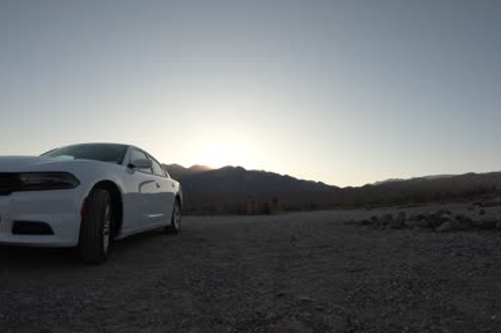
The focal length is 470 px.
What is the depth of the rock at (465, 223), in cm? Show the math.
Edge pixels: (454, 221), (473, 221)
Physical span ≈ 26.9 cm
Span in the image = 473 - 454 = 19 px
Distance from the camera = focal length × physical span / span in the image = 470 × 26.9 / 19 = 665.4 cm
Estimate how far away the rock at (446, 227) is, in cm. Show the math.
Edge pixels: (435, 229), (456, 225)
Physical span ≈ 29.0 cm
Span in the image = √((456 - 435)² + (229 - 225)²) = 21 px
Distance from the camera = focal length × physical span / span in the image = 470 × 29.0 / 21 = 649.0 cm
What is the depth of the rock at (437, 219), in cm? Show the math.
Edge pixels: (426, 225), (446, 215)
Physical span ≈ 34.0 cm
Span in the image = √((446 - 426)² + (225 - 215)²) = 22 px
Distance from the camera = focal length × physical span / span in the image = 470 × 34.0 / 22 = 726.4 cm
